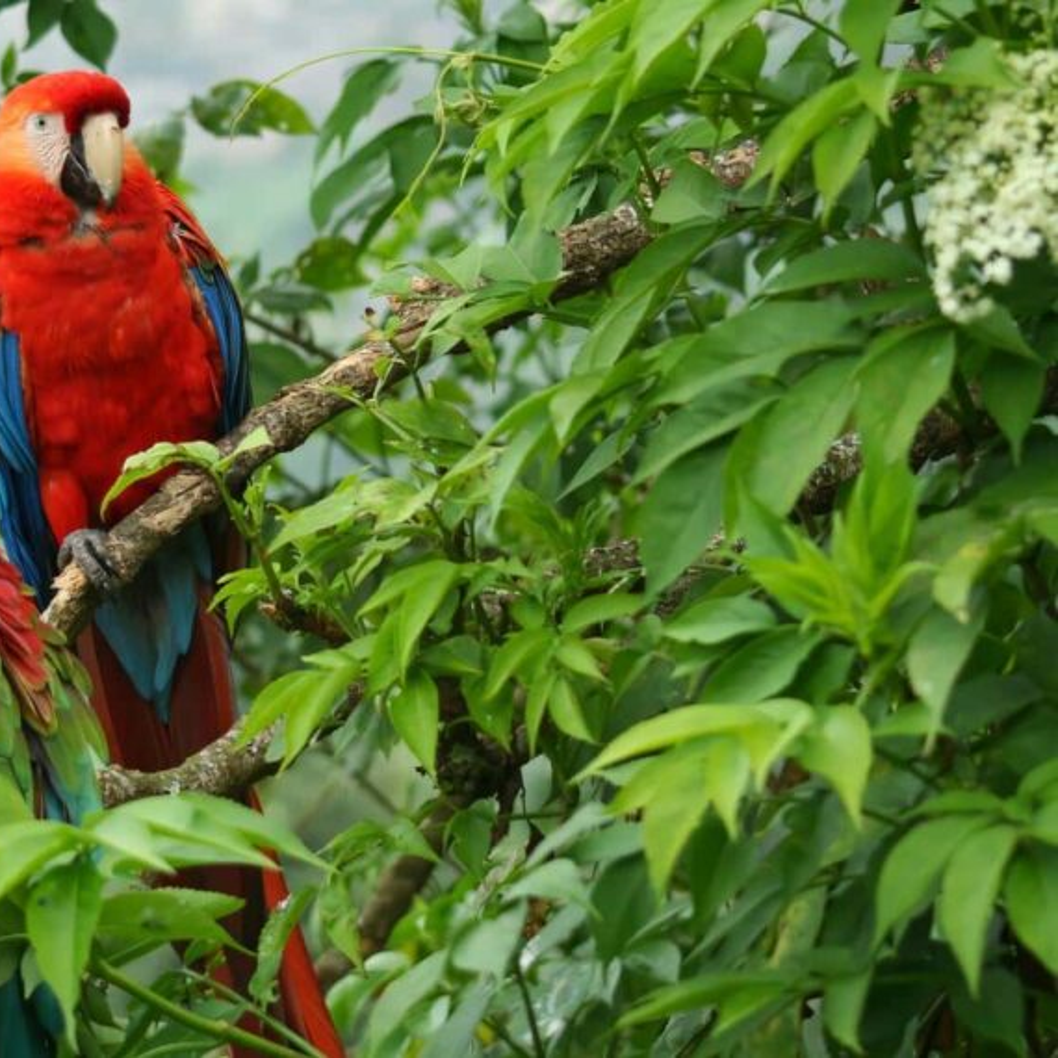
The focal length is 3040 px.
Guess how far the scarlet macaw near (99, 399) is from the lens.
2.45 m
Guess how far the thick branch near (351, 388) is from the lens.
2.03 m
